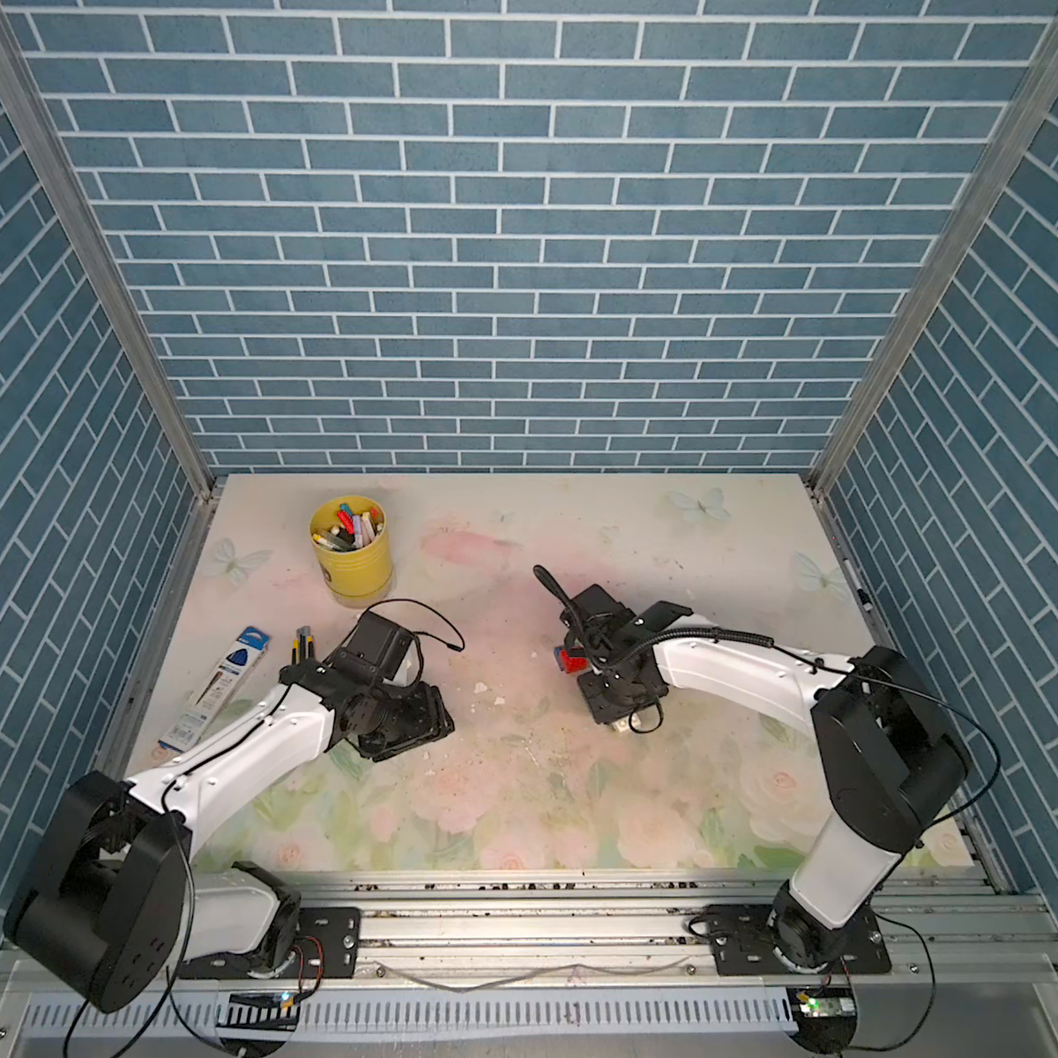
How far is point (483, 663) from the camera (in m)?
0.993
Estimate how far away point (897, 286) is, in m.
0.974
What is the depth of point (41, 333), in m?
0.824
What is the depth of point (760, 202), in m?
0.879
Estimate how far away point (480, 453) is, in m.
1.221
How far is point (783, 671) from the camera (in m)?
0.540
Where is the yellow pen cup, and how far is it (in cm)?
(351, 536), 100.9 cm
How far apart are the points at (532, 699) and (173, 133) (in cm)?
88.4
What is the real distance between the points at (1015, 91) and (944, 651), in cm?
72.6
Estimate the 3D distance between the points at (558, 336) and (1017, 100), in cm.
61.8
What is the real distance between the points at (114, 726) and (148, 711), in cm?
7.6
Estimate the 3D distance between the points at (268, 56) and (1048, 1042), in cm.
140.3
